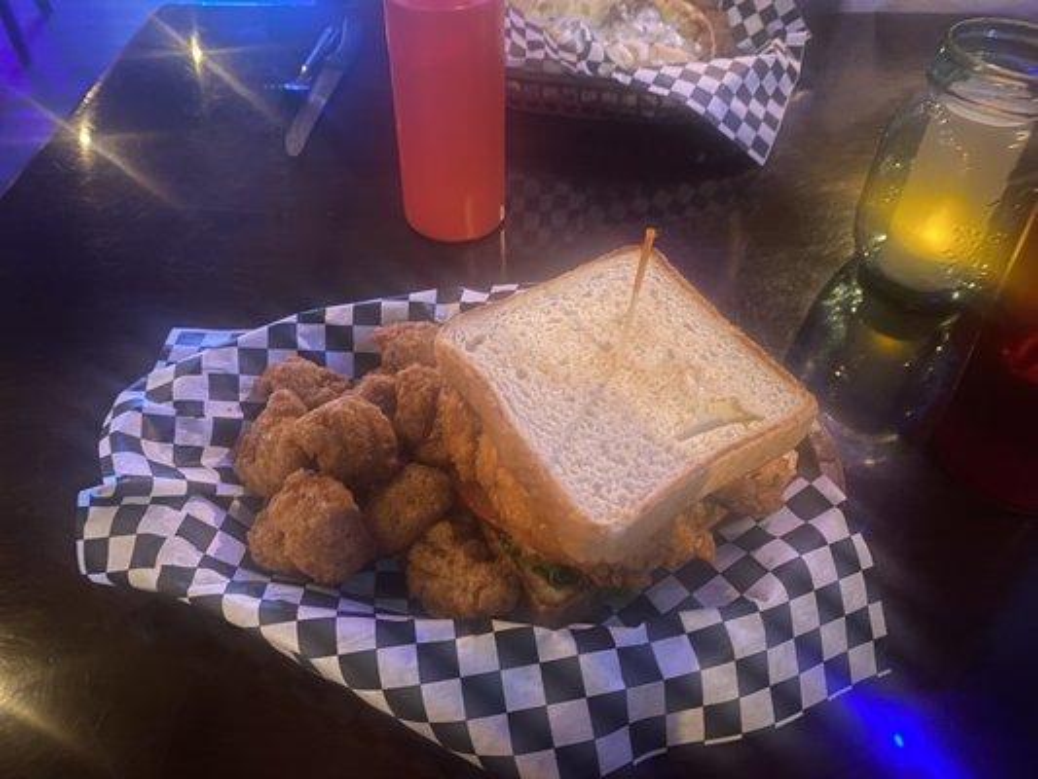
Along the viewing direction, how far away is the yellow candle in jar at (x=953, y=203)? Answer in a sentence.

Measured from the camera, the yellow candle in jar at (x=953, y=203) is 20.0 inches away.

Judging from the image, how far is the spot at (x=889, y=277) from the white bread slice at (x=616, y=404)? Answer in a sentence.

The distance separating the spot at (x=889, y=277) and the white bread slice at (x=616, y=404) is roughly 6.9 inches.

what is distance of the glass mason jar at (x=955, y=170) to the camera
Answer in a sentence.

Along the camera's viewing axis, the glass mason jar at (x=955, y=170) is 19.8 inches out.

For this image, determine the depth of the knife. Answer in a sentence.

From where the picture was taken, the knife is about 26.8 inches away.

